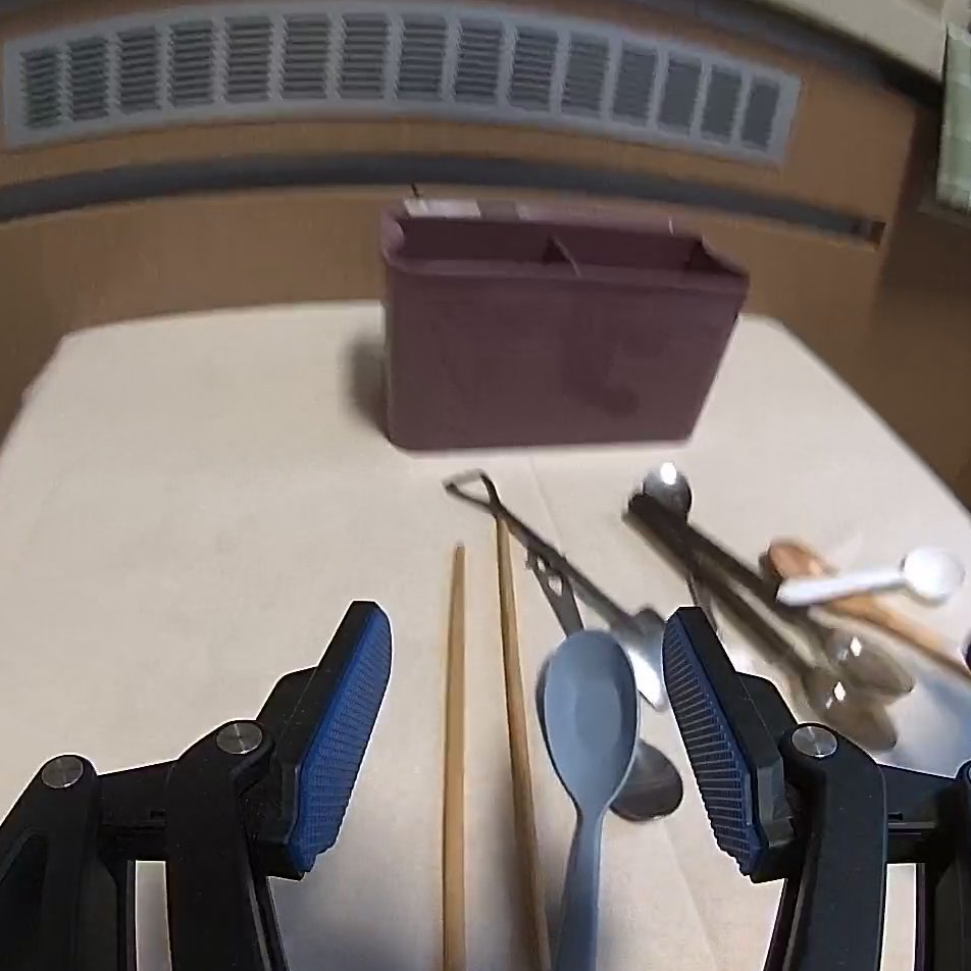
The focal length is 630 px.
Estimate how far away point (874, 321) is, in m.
0.59
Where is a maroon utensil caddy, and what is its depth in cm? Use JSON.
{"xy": [523, 330], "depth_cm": 28.9}
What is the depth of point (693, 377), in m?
0.33
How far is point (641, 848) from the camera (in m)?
0.18
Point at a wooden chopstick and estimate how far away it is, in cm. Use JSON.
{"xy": [534, 924], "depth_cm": 15.2}
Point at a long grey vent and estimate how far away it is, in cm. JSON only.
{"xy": [314, 54], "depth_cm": 32.4}
